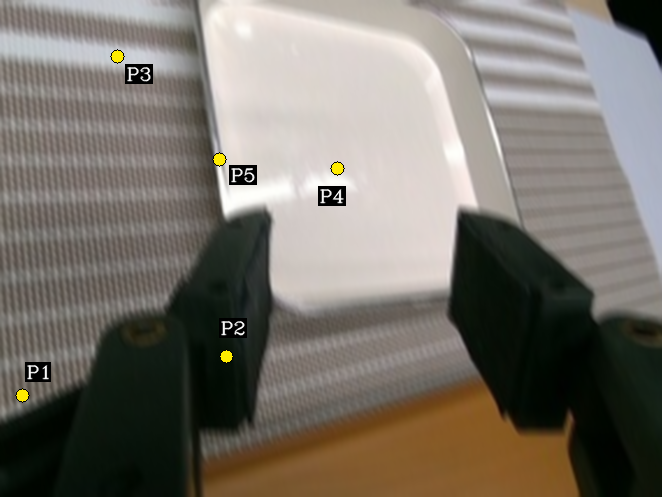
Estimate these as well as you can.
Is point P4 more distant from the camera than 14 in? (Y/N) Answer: N
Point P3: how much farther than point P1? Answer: 1.9 in
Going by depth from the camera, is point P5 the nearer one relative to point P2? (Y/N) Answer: N
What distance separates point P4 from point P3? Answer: 3.8 in
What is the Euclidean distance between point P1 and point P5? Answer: 3.6 in
